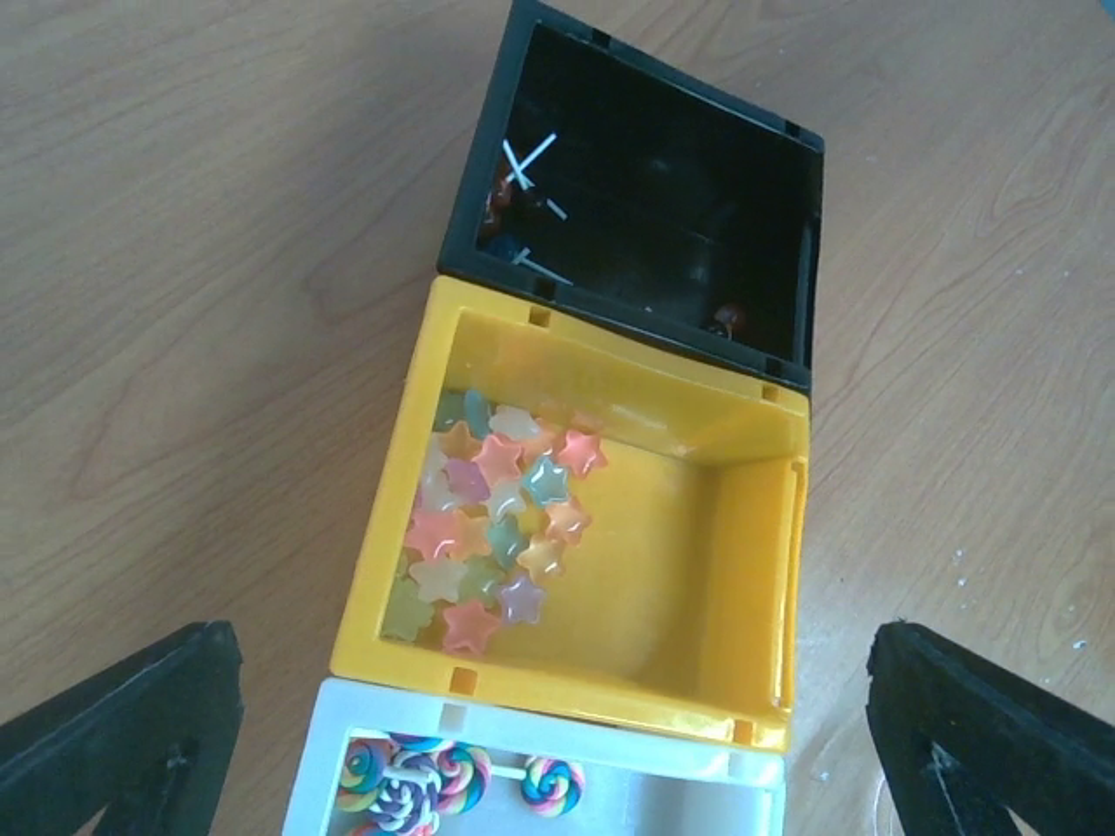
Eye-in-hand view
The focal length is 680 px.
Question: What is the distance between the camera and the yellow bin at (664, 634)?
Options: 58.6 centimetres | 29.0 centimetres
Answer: 29.0 centimetres

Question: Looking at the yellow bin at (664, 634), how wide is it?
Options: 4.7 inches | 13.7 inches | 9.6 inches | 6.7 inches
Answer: 4.7 inches

